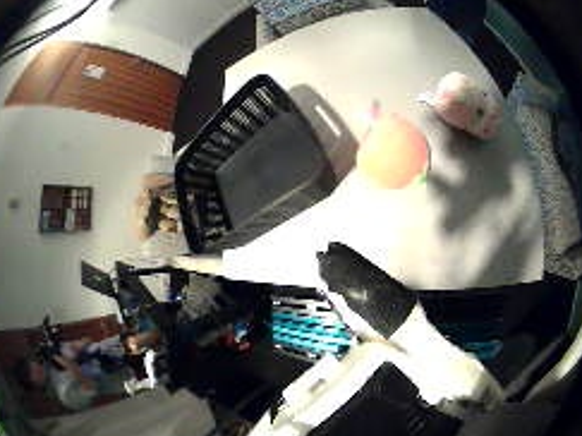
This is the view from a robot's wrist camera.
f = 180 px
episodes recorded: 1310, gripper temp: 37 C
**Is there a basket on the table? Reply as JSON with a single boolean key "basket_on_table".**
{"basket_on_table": true}

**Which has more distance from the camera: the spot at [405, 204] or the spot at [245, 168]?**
The spot at [245, 168].

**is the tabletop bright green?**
No, it's white.

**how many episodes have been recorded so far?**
1310 episodes

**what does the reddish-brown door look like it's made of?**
It looks like it's made of wood.

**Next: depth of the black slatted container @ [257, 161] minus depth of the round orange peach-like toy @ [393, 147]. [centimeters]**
23.4 centimetres.

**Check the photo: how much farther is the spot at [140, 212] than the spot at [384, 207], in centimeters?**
44.4 centimetres.

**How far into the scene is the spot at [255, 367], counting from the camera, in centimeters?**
123.2 centimetres.

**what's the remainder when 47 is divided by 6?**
The remainder is 5.

